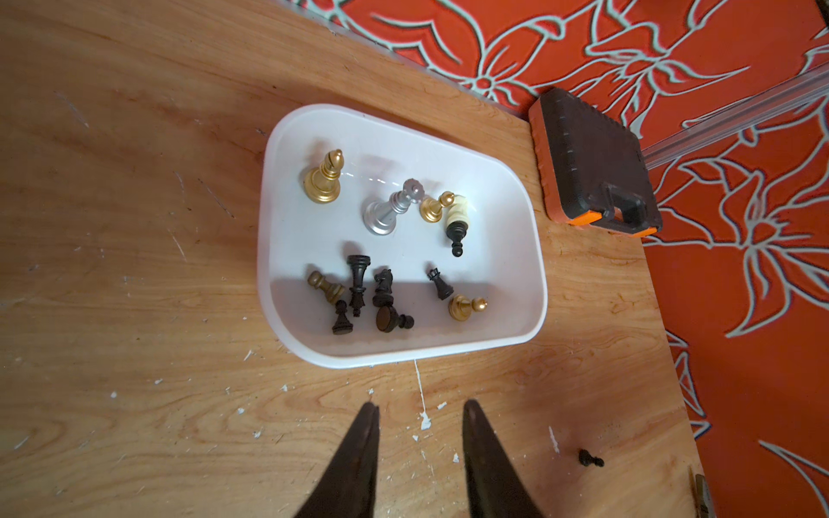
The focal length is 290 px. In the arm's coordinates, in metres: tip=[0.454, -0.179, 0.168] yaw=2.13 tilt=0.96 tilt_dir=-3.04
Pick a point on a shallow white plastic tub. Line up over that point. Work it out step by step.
Shallow white plastic tub: pixel (309, 234)
Spot straight below the gripper: (311, 388)
Offset right in the picture ≈ -0.017 m
Offset up in the picture ≈ 0.107 m
Picture right, in the arm's axes = (cos(yaw), sin(yaw)) = (cos(2.13), sin(2.13)) = (-0.531, 0.848)
Picture up, in the arm's axes = (-sin(yaw), cos(yaw)) = (-0.848, -0.531)
Move = offset right · picture right + offset up · picture up = -0.017 · (-0.531, 0.848) + 0.107 · (-0.848, -0.531) = (-0.082, -0.071) m
New position = tip + move = (0.454, -0.179) + (-0.082, -0.071) = (0.372, -0.250) m
Length of the move = √((-0.082)² + (-0.071)²) = 0.108 m
Lined up before moving (within 0.02 m)? 0.108 ≥ 0.02, so no
